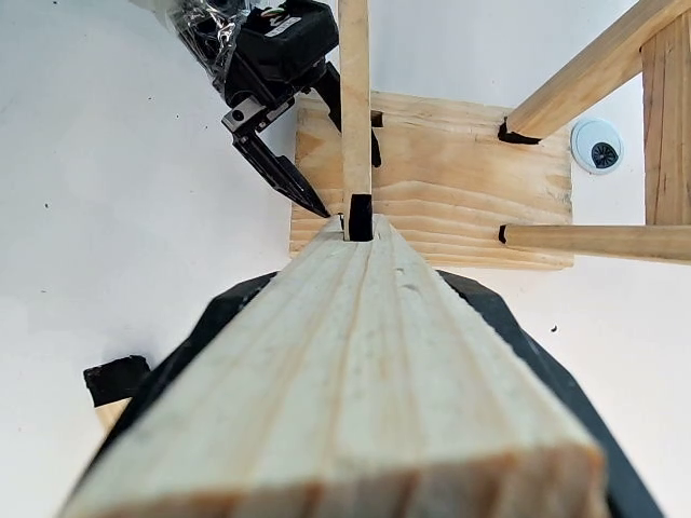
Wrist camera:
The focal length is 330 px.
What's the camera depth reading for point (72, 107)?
250mm from the camera.
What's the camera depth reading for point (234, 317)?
70mm from the camera.
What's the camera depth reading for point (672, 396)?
290mm from the camera.
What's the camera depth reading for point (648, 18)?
150mm from the camera.
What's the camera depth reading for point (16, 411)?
229mm from the camera.
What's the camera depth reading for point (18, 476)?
225mm from the camera.
